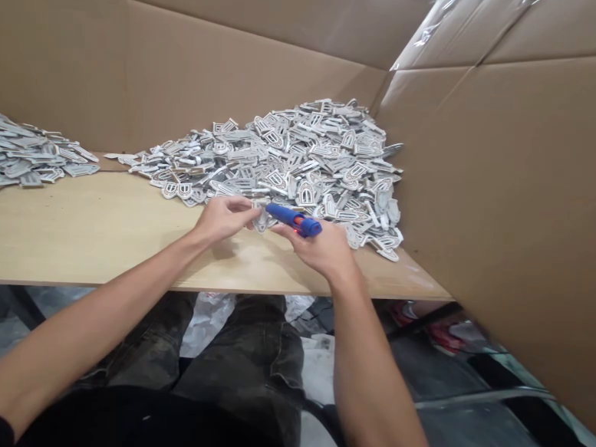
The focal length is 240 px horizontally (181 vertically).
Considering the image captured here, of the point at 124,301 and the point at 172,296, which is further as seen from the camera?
the point at 172,296

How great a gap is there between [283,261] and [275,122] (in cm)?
51.0

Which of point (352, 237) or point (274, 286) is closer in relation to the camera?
point (274, 286)

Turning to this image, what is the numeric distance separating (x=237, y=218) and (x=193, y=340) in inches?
30.01

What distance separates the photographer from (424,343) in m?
1.333

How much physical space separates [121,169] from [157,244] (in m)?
0.383

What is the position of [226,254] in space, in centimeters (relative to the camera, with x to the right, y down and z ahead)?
(-12.3, 7.2, 40.4)

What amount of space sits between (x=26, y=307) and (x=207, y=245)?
0.568m

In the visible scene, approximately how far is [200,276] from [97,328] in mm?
152

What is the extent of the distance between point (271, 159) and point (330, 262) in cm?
40.1

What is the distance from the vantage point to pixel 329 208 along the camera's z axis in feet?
1.911

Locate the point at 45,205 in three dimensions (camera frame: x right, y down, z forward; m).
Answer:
(-0.455, -0.045, 0.351)

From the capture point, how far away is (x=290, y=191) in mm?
550

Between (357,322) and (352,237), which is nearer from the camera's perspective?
(357,322)

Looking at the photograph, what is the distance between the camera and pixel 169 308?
40.2 cm

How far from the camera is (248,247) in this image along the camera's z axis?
44.5 cm

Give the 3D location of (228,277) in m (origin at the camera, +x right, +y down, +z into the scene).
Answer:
(-0.105, 0.111, 0.359)

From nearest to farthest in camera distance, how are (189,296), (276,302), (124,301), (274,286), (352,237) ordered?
(124,301) < (274,286) < (189,296) < (352,237) < (276,302)

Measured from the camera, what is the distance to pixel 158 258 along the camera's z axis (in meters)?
0.272

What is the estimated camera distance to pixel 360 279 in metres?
0.337

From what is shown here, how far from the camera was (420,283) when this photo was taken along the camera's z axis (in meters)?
0.516

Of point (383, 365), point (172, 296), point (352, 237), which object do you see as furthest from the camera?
point (352, 237)

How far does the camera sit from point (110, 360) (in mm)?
293
